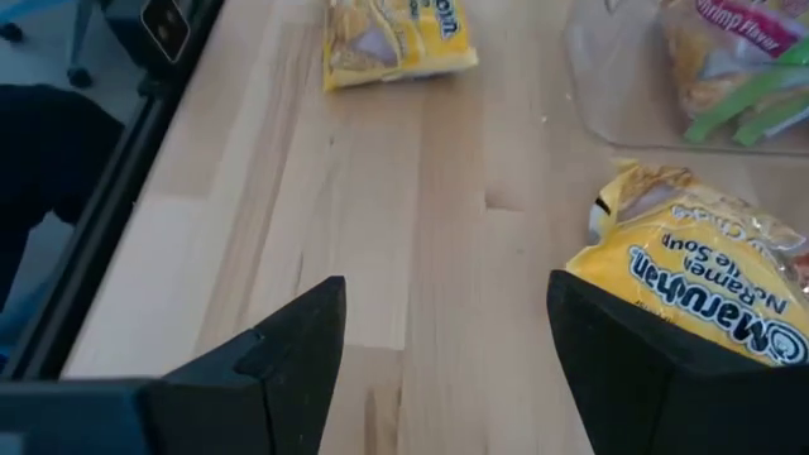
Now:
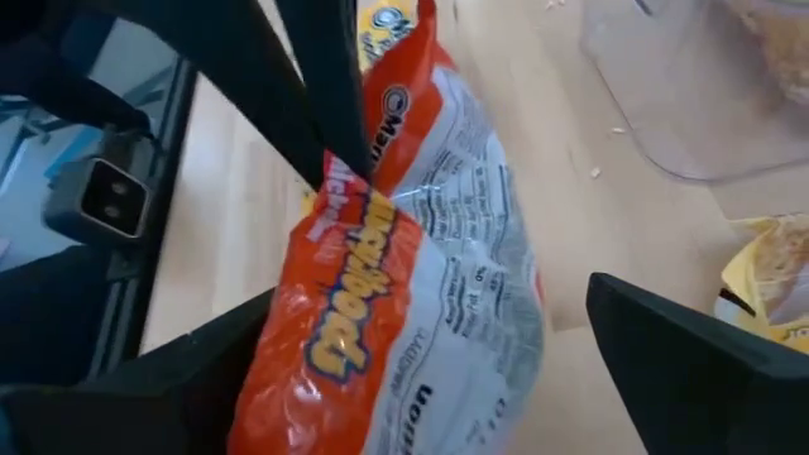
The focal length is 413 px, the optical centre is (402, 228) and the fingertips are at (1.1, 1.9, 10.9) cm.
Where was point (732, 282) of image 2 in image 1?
[604, 198]
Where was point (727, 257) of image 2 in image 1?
[605, 182]
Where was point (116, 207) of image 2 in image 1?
[166, 31]
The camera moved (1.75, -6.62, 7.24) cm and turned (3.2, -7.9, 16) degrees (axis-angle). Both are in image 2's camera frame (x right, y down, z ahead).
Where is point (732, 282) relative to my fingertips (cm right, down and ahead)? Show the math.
In image 1: (604, 198)
Lens distortion: small
Without the rotation = (604, 198) rotated by (-3.2, 7.9, -16) degrees = (663, 153)
Disparity in y = 153 − 282 = -129 px
Pixels from centre = 153 − 228 = -75 px
Depth = (focal length × move down − pixels from centre × move ahead) ÷ disparity = (413 × (-6.62) − (-75) × 7.24) ÷ (-129) = (-2734.06 − (-543)) ÷ (-129) = -2191.06 ÷ (-129) = 17.0 cm
Right of the camera ≈ 13.8 cm
Down from the camera ≈ 2.3 cm
From the fingertips = (right, down, depth) − fingertips = (13.8, 2.3, 17.0) − (1.1, 1.9, 10.9) = (12.7, 0.4, 6.1) cm
If I closed now, would that point be between the fingertips? no
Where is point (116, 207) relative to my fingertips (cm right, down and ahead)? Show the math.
In image 1: (166, 31)
Lens distortion: small
Without the rotation = (166, 31) rotated by (-3.2, 7.9, -16) degrees = (203, 129)
Disparity in x = 203 − 116 = 87 px
Pixels from centre = 203 − 402 = -199 px
Depth = (focal length × move right − pixels from centre × move ahead) ÷ disparity = (413 × 1.75 − (-199) × 7.24) ÷ 87 = (722.75 − (-1440.76)) ÷ 87 = 2163.51 ÷ 87 = 24.9 cm
Right of the camera ≈ -17.5 cm
Down from the camera ≈ -1.3 cm
From the fingertips = (right, down, depth) − fingertips = (-17.5, -1.3, 24.9) − (1.1, 1.9, 10.9) = (-18.6, -3.2, 14.0) cm
If I closed now, would that point be between the fingertips? no
